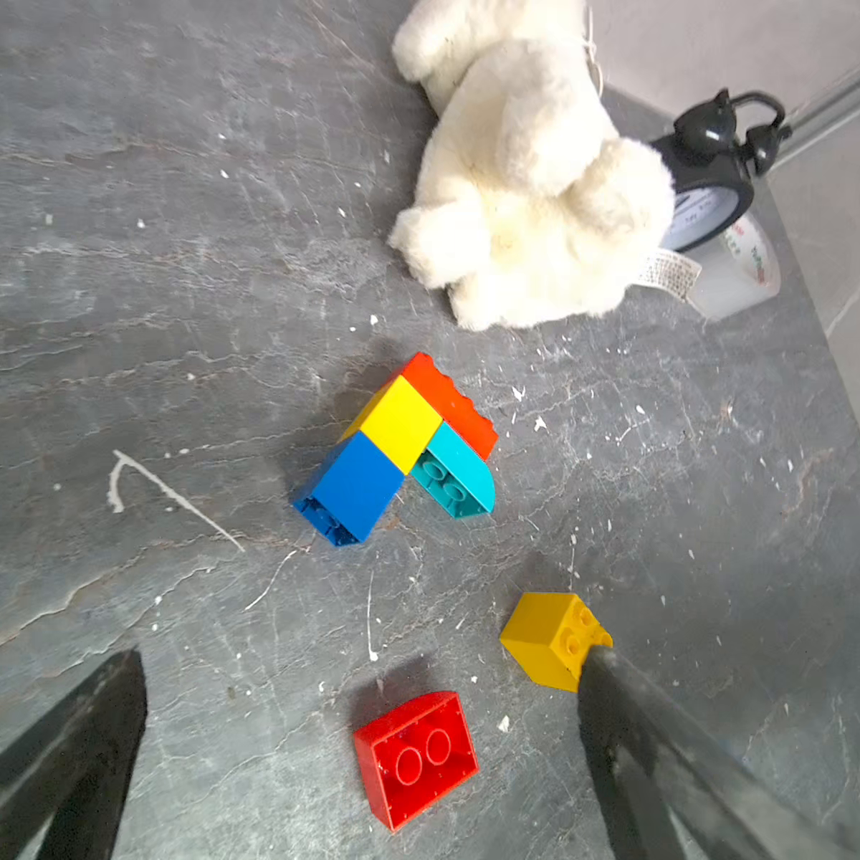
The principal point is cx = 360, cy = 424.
Query: What is the vector from the point where the gripper's fingertips close together to the plush toy? Camera axes: x right, y down, z forward. Unit: cm.
Result: (10.0, -15.2, 18.7)
